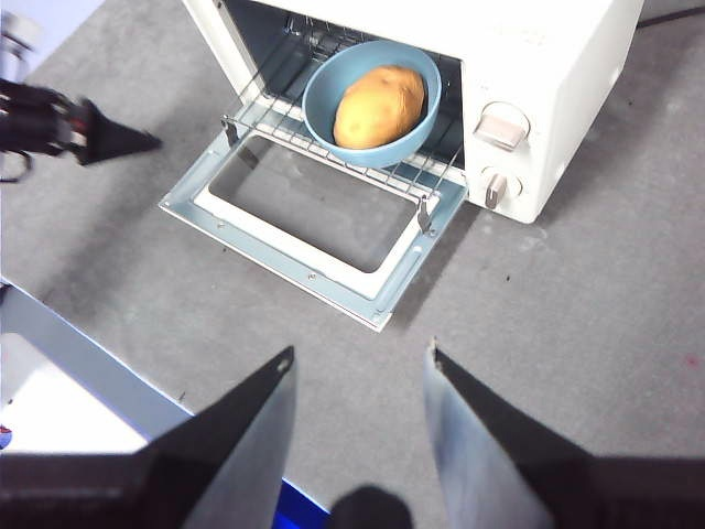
Tell me the sideways distance I'd have to cover to line up with the blue bowl at (321, 97). Reply in plain English.
Answer: Relative to the jaws, the side-to-side position of the blue bowl at (321, 97) is 3.5 centimetres to the left.
fingertips to the blue bowl at (321, 97), forward component along the approach axis only? Reply in plain English.
Answer: The forward distance from the fingertips along the approach axis to the blue bowl at (321, 97) is 35.6 centimetres.
In the wrist camera, up or down from the end effector centerline, how far is the blue bowl at (321, 97)? Reply in plain English.
Answer: Viewed through the wrist-mounted camera, the blue bowl at (321, 97) is displaced vertically from the gripper's boresight by 4.9 centimetres up.
